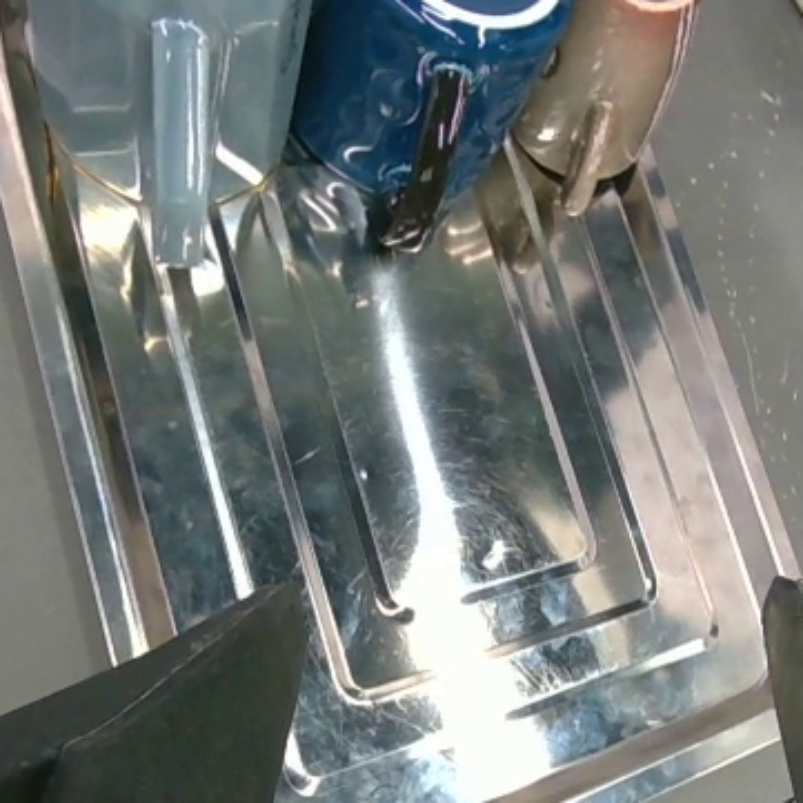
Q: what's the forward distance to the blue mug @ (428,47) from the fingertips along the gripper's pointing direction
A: 20 cm
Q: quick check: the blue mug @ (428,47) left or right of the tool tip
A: left
